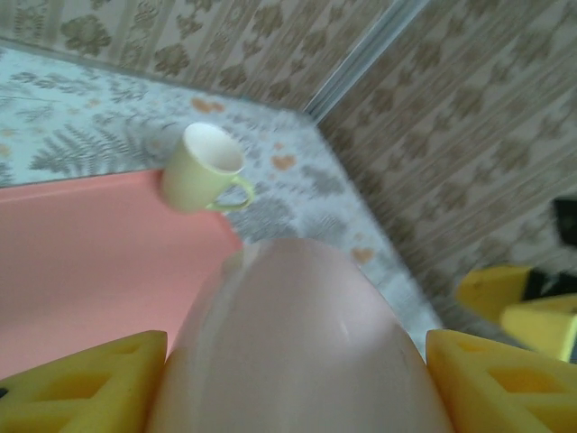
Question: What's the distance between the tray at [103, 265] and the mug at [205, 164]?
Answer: The distance is about 6.0 inches.

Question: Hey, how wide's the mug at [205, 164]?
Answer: Best guess: 3.7 inches.

